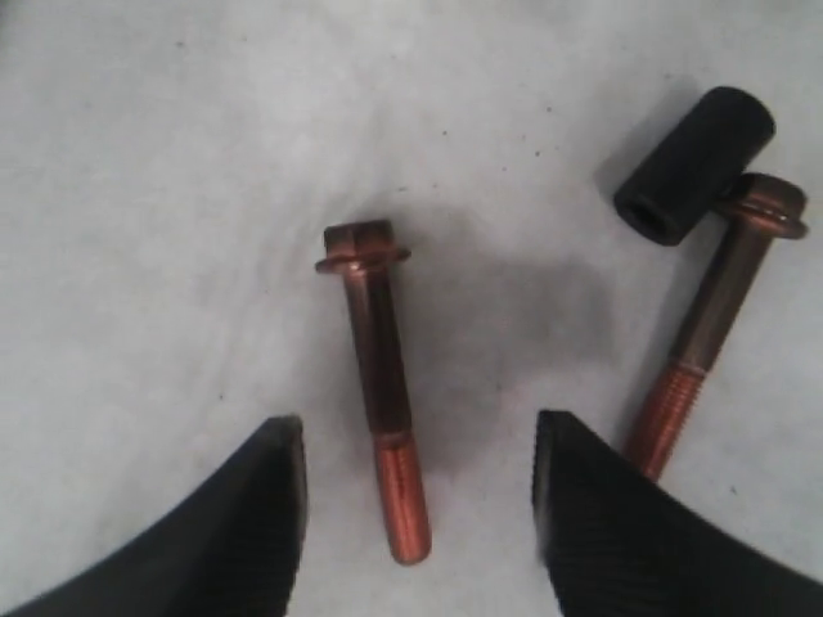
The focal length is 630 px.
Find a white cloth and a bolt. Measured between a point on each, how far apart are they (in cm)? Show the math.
White cloth: at (156, 154), depth ≈ 13.2 cm
Bolt: at (382, 387), depth ≈ 13.1 cm
Offset across the image ≈ 6.7 cm
Depth offset = 13.2 − 13.1 = 0.1 cm
Distance = √(offset across the image² + depth offset²) = √(6.7² + 0.1²) = 6.7 cm
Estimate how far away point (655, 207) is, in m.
0.133
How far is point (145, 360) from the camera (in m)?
0.132
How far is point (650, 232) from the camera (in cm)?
14.3
